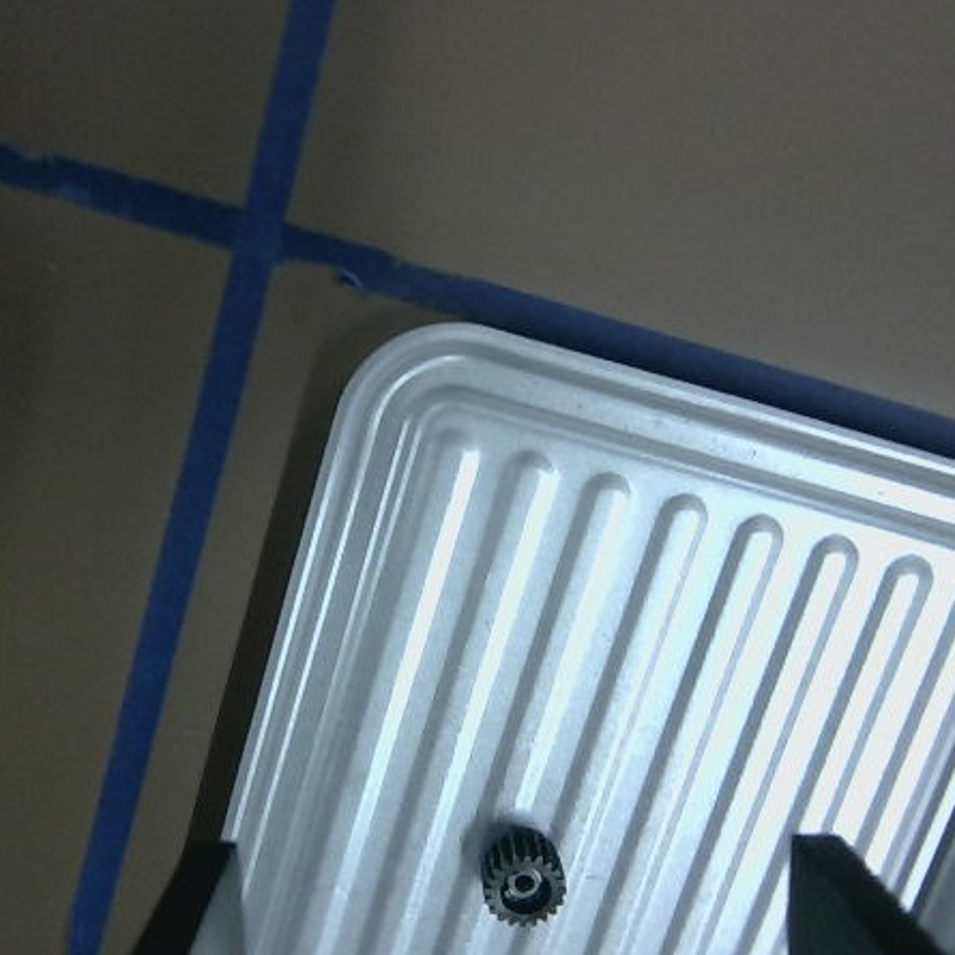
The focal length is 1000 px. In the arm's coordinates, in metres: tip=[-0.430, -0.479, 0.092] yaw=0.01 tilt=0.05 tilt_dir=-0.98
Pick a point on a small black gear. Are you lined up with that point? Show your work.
Small black gear: at (524, 874)
Where the gripper would land: (471, 678)
Error right in the picture ~ 0.012 m
Error up in the picture ~ -0.050 m
Picture right, in the arm's axes = (cos(yaw), sin(yaw)) = (cos(0.01), sin(0.01)) = (1.000, 0.010)
Picture up, in the arm's axes = (-sin(yaw), cos(yaw)) = (-0.010, 1.000)
Move = error right * picture right + error up * picture up = 0.012 * (1.000, 0.010) + (-0.050) * (-0.010, 1.000) = (0.013, -0.050) m
New position = tip + move = (-0.430, -0.479) + (0.013, -0.050) = (-0.417, -0.529) m
Length of the move = sqrt(0.013**2 + (-0.050)**2) = 0.052 m
Lined up (within 0.02 m)? 0.052 >= 0.02, so no
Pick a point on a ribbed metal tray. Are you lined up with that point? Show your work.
Ribbed metal tray: at (662, 623)
Where the gripper would land: (471, 678)
Error right in the picture ~ 0.048 m
Error up in the picture ~ 0.014 m
Picture right, in the arm's axes = (cos(yaw), sin(yaw)) = (cos(0.01), sin(0.01)) = (1.000, 0.010)
Picture up, in the arm's axes = (-sin(yaw), cos(yaw)) = (-0.010, 1.000)
Move = error right * picture right + error up * picture up = 0.048 * (1.000, 0.010) + 0.014 * (-0.010, 1.000) = (0.048, 0.014) m
New position = tip + move = (-0.430, -0.479) + (0.048, 0.014) = (-0.382, -0.465) m
Length of the move = sqrt(0.048**2 + 0.014**2) = 0.050 m
Lined up (within 0.02 m)? 0.050 >= 0.02, so no
